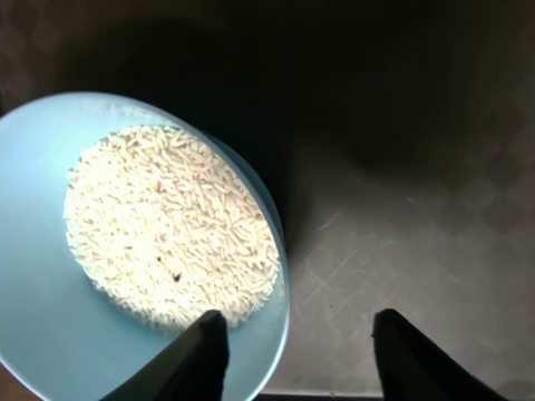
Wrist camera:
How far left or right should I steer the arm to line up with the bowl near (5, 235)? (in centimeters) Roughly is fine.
From here, 11 cm to the left.

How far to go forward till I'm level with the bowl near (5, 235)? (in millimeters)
Around 44 mm to go.

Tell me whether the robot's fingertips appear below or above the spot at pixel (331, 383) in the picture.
The robot's fingertips appear above the spot at pixel (331, 383) in the picture.

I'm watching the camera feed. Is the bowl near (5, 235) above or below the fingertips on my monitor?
In the camera image, the bowl near (5, 235) is above the fingertips.

